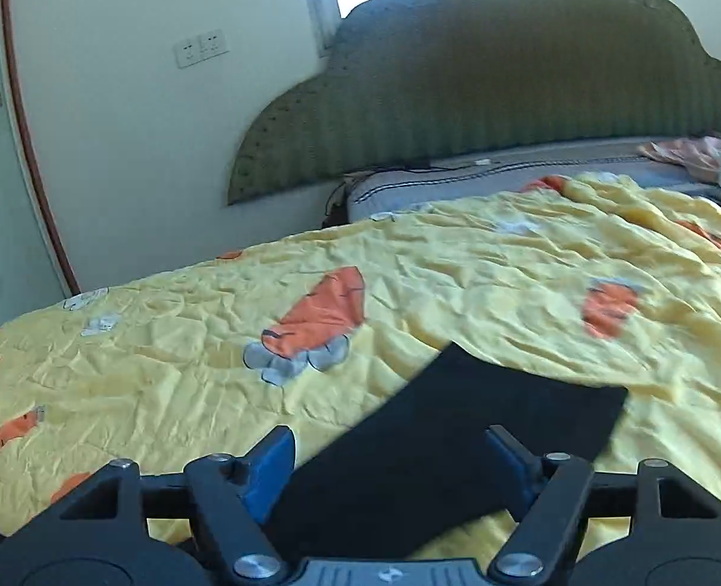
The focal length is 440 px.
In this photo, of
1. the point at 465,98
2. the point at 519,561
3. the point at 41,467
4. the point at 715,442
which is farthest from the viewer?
the point at 465,98

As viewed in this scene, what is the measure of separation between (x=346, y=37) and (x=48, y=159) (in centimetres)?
113.1

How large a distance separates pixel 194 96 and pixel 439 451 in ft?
4.564

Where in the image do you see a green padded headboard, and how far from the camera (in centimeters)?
(490,86), 123.1 centimeters

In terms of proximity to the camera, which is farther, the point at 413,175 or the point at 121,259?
the point at 121,259

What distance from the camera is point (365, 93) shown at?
1249 mm

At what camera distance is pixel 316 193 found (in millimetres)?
1384

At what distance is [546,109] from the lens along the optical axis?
4.122 feet

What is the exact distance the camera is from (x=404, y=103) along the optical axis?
126.0cm

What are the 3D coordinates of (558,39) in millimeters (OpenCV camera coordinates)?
(610, -828, 1158)

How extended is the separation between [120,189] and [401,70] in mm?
999

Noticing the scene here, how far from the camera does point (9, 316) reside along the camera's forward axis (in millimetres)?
1104

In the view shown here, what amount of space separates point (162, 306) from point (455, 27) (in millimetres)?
1159

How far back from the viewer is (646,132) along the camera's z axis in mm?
1270

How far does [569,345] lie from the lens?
0.281m

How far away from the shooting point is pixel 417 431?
24.1 cm

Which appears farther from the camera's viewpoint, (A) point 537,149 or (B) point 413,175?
(A) point 537,149

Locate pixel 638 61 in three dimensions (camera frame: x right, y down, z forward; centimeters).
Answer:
(92.5, -82.5, 116.5)
